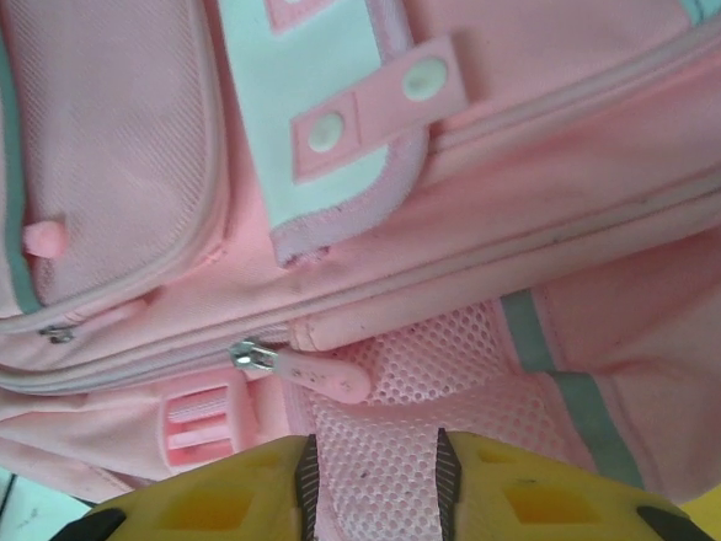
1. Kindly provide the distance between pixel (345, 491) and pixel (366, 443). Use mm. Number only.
14
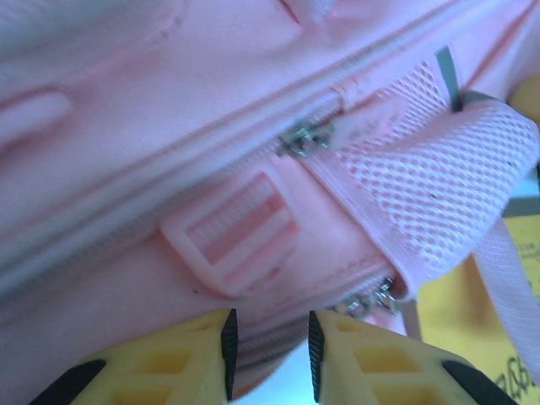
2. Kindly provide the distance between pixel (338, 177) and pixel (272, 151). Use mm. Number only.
23
